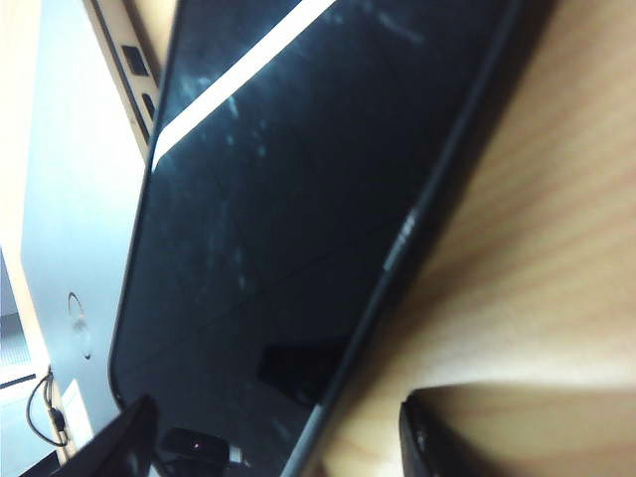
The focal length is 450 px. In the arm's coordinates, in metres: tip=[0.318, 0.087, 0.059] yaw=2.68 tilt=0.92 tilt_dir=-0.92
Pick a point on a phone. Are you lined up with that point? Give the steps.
Phone: pixel (323, 126)
Where the gripper would land, going straight down: (296, 406)
Error right in the image ~ 0.006 m
Error up in the image ~ 0.059 m
Image right, in the arm's axes = (cos(yaw), sin(yaw)) = (cos(2.68), sin(2.68)) = (-0.895, 0.445)
Image up, in the arm's axes = (-sin(yaw), cos(yaw)) = (-0.445, -0.895)
Move = error right * image right + error up * image up = 0.006 * (-0.895, 0.445) + 0.059 * (-0.445, -0.895) = (-0.032, -0.050) m
Goal = tip + move = (0.318, 0.087) + (-0.032, -0.050) = (0.286, 0.037) m
Length of the move = sqrt((-0.032)**2 + (-0.050)**2) = 0.059 m
Lined up (within 0.02 m)? 0.059 >= 0.02, so no
